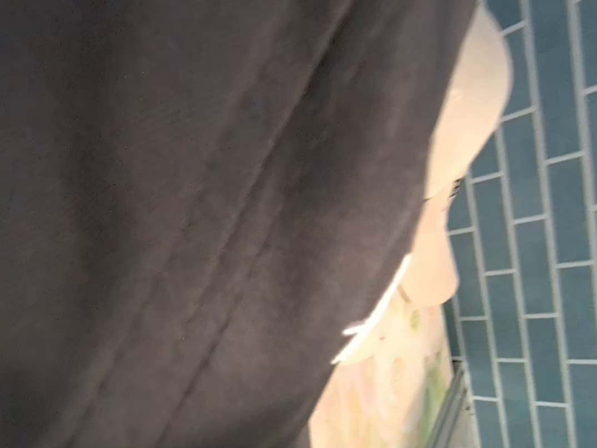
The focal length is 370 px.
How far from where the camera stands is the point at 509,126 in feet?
1.778

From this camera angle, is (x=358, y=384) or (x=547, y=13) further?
(x=547, y=13)

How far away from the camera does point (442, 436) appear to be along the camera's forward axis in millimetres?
457

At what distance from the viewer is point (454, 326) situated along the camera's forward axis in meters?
0.601

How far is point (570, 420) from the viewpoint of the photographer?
0.537m

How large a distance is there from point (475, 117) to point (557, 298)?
0.414m

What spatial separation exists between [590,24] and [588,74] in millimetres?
49

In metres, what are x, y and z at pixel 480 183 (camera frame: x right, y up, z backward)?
(0.252, 0.047, -0.565)

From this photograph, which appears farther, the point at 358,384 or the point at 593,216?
the point at 593,216

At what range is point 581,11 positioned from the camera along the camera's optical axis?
1.635 ft

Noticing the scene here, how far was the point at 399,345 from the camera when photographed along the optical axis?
15.07 inches

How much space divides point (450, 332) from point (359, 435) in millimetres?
377

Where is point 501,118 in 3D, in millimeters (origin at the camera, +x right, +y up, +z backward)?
(263, 122, -546)

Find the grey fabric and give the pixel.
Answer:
(89, 217)

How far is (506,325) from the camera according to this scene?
0.565 meters

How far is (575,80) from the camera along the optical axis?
0.505 meters

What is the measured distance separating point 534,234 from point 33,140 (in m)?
0.599
